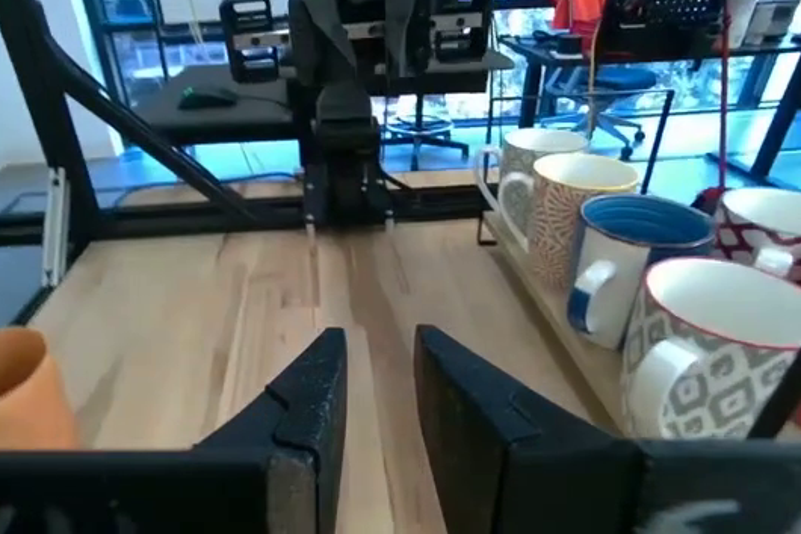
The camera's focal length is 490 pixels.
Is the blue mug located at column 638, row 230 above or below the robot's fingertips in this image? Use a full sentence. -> The blue mug located at column 638, row 230 appears above the robot's fingertips in the image.
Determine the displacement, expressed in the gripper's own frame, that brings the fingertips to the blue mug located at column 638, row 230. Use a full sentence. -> Measured from the fingertips in the end effector's frame, the blue mug located at column 638, row 230 lies 21.1cm to the right, 4.7cm down and 24.5cm forward.
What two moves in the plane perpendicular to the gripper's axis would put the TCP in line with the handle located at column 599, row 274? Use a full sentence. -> To center the handle located at column 599, row 274 on the tool axis, the gripper moves 16.9cm to the right and 6.8cm down.
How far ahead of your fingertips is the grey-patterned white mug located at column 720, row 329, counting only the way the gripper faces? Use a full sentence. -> The gripper's remaining advance to be level with the grey-patterned white mug located at column 720, row 329 is 13.0cm.
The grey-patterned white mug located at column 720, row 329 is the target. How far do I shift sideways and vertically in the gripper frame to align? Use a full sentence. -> In the end effector's frame, pointing the fingers straight at the grey-patterned white mug located at column 720, row 329 calls for a shift of 19.1cm to the right and 6.6cm down.
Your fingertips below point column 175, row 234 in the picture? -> Yes.
